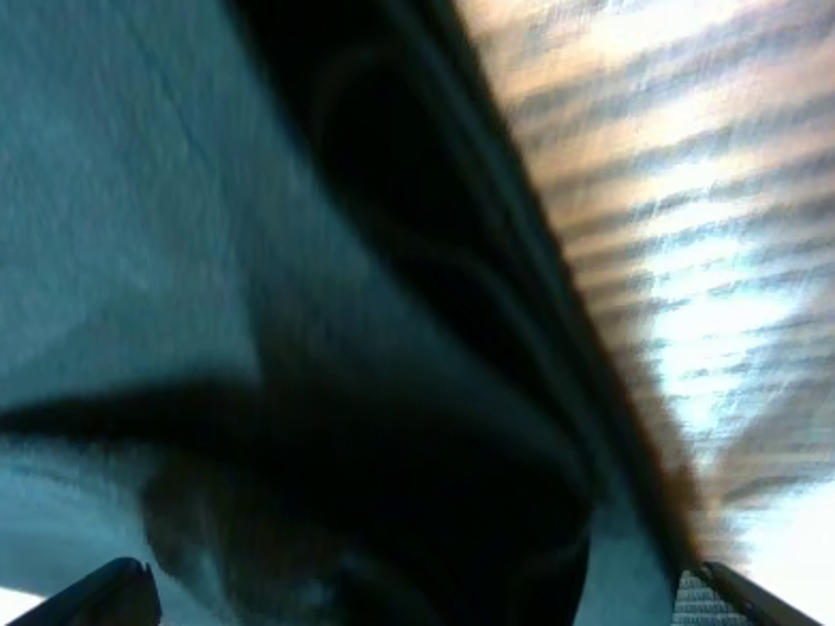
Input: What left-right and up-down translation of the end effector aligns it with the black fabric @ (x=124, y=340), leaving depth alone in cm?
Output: left 5.4 cm, up 1.8 cm
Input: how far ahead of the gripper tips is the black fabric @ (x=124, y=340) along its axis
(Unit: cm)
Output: approx. 4.6 cm
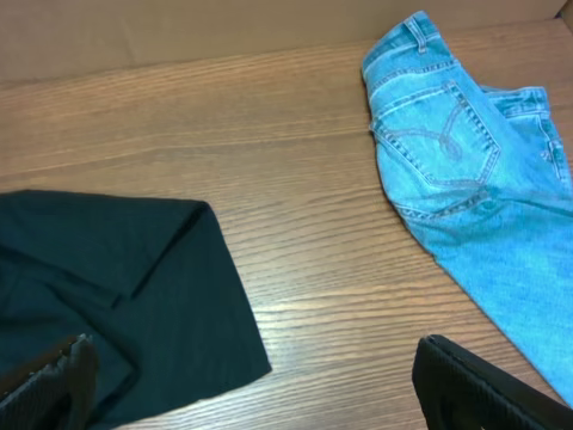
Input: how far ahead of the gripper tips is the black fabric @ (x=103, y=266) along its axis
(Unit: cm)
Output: approx. 29.7 cm
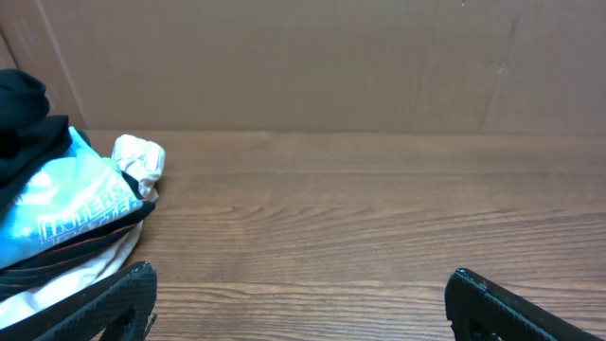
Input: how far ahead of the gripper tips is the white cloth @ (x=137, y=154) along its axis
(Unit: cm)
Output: approx. 28.5 cm
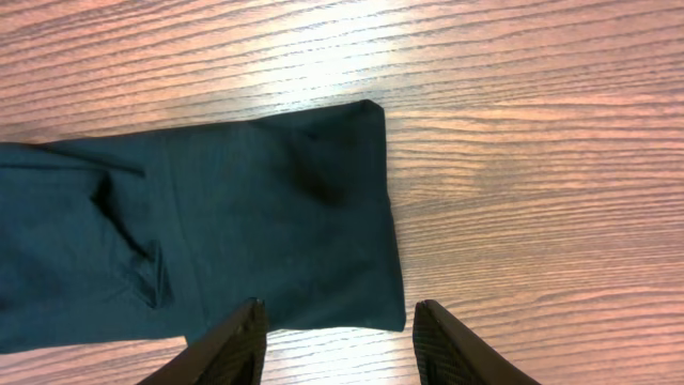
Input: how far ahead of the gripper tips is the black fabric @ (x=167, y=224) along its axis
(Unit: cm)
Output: approx. 17.1 cm
